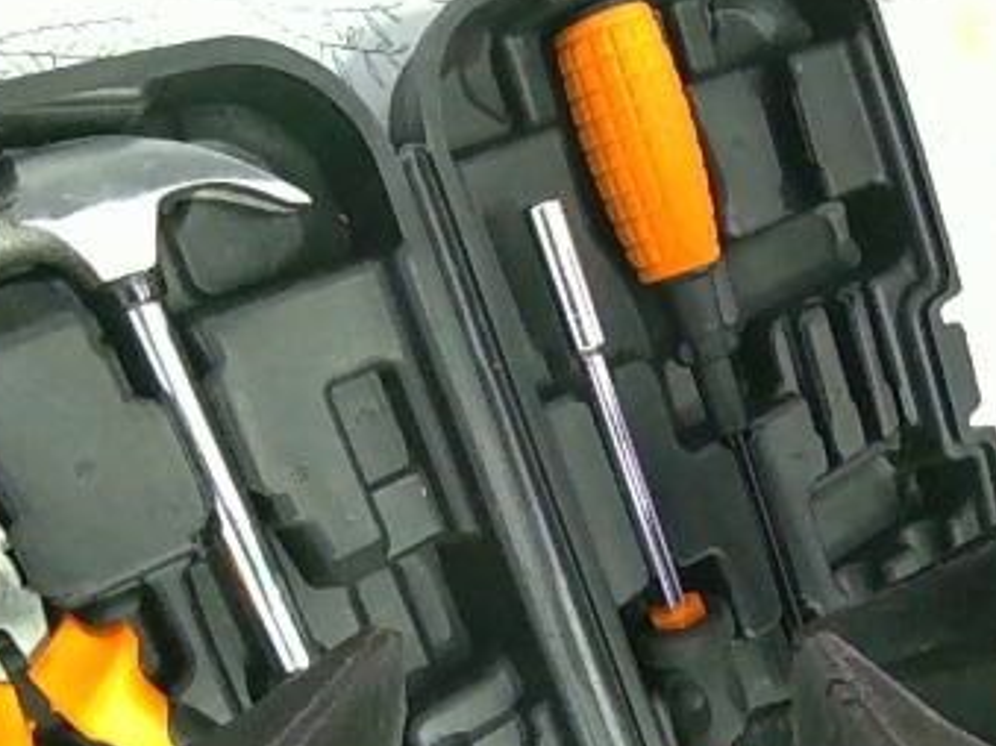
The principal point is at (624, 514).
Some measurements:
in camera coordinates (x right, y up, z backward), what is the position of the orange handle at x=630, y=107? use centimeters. (0.2, 9.2, -26.0)
